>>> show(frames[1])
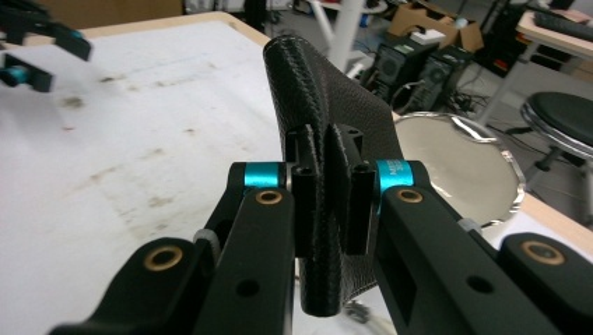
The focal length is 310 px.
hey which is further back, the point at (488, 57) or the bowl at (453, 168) The point at (488, 57).
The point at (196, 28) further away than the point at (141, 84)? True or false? True.
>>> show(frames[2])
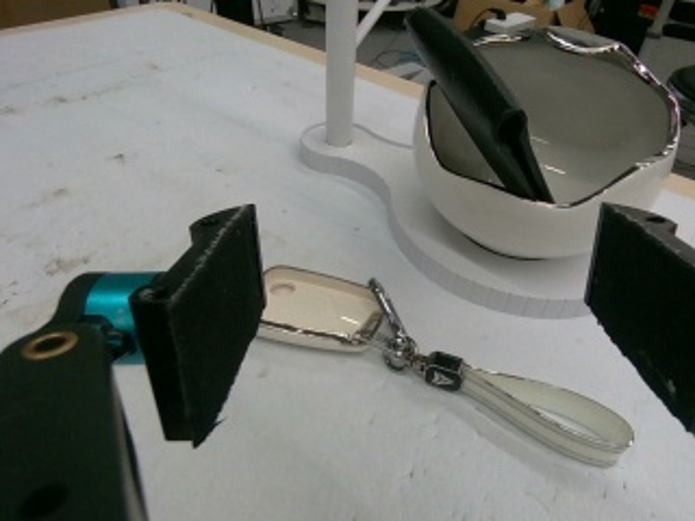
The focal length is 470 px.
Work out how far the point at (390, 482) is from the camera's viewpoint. ~18.0 cm.
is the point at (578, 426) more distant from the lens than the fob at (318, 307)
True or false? False.
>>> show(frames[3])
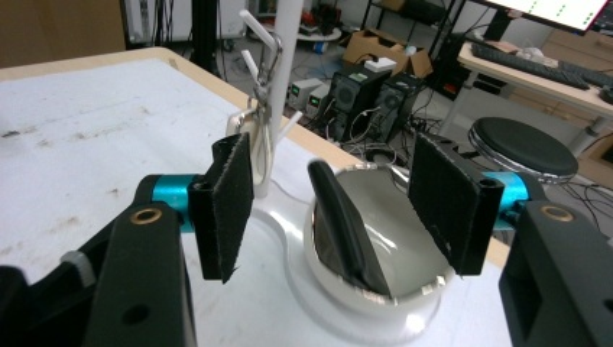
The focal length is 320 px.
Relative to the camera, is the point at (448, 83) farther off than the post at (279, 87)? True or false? True.
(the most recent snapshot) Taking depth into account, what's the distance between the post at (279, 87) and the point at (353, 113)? ~143.4 cm.
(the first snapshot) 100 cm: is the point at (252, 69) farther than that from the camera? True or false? False.
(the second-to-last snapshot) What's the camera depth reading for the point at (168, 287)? ~7.8 cm.
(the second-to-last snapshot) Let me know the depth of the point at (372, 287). ~23.7 cm.
